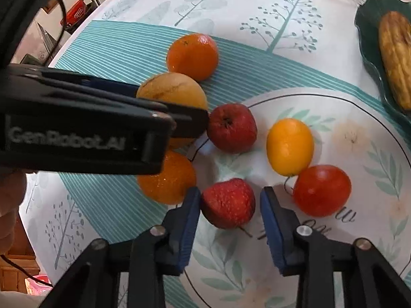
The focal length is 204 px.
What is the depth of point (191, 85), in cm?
12.5
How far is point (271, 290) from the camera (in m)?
0.11
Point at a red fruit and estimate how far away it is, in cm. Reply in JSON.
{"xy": [228, 203], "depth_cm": 10.6}
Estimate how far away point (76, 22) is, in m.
0.80
